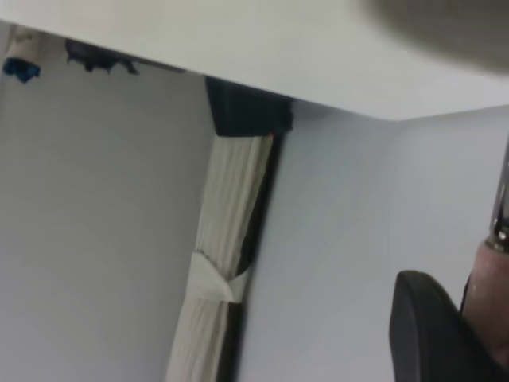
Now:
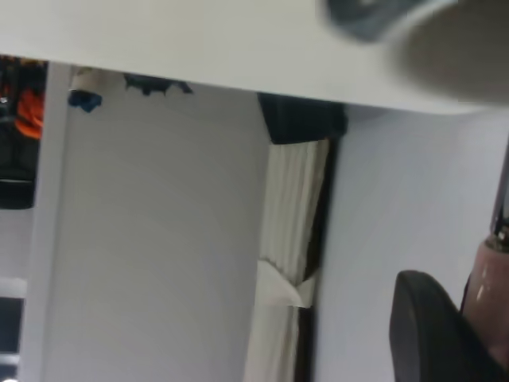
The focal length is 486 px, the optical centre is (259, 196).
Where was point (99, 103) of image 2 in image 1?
[37, 75]
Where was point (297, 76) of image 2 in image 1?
[245, 60]
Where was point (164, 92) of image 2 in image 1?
[108, 70]
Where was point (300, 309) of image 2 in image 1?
[230, 304]
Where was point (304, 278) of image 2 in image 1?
[237, 274]
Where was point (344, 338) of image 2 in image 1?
[271, 334]
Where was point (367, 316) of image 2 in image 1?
[295, 313]
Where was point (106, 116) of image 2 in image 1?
[42, 89]
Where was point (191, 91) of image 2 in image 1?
[136, 73]
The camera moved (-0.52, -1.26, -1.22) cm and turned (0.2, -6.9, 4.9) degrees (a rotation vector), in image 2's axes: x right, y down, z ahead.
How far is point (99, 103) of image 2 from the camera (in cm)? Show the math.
In image 1: (37, 75)
Lens distortion: small
With the camera's turn undone = (37, 75) rotated by (-0.2, 6.9, -4.9) degrees = (96, 98)
Parallax in y = 98 - 103 = -5 px, too small to triangulate
Depth ≈ 142.6 cm
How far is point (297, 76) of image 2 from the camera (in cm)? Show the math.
In image 1: (245, 60)
Lens distortion: small
With the camera's turn undone = (245, 60) rotated by (-0.2, 6.9, -4.9) degrees = (292, 61)
Parallax in y = 61 - 76 = -15 px
Pixels from centre = 61 - 196 = -135 px
Depth = (focal length × move down - pixels from centre × move ahead) / parallax = (486 × (-1.26) - (-135) × (-1.22)) / (-15) = (-612.36 - 164.7) / (-15) = -777.06 / (-15) = 51.8 cm
